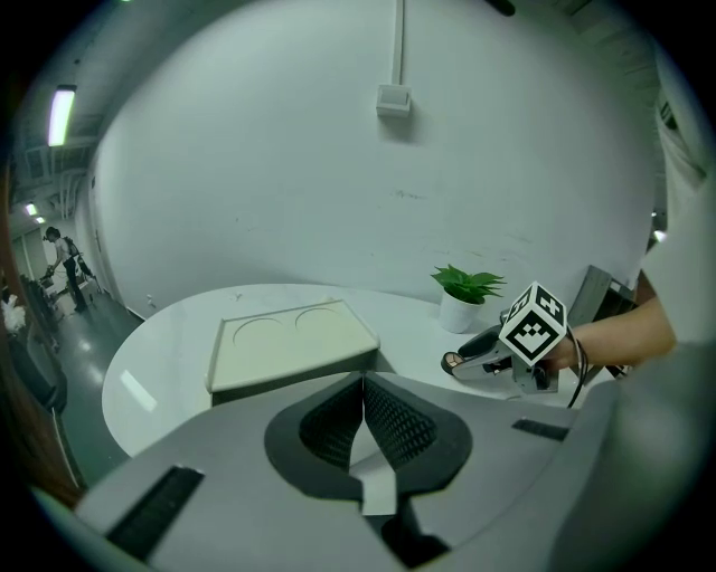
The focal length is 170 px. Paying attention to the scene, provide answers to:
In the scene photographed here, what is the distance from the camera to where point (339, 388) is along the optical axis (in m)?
0.086

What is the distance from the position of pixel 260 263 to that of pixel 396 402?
0.656 metres

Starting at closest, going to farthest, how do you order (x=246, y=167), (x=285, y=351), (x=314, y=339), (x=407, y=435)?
(x=407, y=435) → (x=285, y=351) → (x=314, y=339) → (x=246, y=167)

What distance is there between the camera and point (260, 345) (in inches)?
8.74

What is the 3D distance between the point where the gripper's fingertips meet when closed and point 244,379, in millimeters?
172

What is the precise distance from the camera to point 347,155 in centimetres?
40.6

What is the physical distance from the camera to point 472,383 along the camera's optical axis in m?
0.269

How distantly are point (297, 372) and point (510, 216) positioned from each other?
0.690 metres

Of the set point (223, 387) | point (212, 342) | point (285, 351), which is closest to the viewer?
point (223, 387)

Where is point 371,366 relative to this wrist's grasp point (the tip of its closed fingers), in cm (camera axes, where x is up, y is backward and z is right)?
(-7.7, -15.4, 1.0)

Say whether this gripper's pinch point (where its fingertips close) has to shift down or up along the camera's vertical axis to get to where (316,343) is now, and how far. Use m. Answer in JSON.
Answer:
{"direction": "down", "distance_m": 0.030}

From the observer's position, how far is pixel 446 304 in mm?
386

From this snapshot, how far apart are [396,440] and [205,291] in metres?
1.000

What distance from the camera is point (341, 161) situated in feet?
1.358

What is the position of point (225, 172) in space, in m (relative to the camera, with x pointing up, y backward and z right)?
(0.419, -0.441, -0.488)

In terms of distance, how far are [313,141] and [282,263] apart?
0.408 metres

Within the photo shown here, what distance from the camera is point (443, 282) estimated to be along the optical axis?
0.381 meters

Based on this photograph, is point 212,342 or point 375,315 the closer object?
point 212,342

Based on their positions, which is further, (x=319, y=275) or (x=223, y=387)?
(x=319, y=275)

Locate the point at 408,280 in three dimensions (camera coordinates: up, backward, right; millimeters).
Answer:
(25, -543, 158)

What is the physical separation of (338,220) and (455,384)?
1.670 ft

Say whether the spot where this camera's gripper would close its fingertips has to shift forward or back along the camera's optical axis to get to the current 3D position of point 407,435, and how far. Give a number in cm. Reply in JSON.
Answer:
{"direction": "back", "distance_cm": 4.7}

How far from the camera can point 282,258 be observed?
55.8cm

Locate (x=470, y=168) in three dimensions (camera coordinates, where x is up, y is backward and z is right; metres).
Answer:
(0.349, -0.377, 0.317)

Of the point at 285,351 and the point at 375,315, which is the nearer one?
the point at 285,351

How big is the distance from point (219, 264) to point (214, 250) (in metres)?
0.062

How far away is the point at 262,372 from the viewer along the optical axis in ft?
0.602
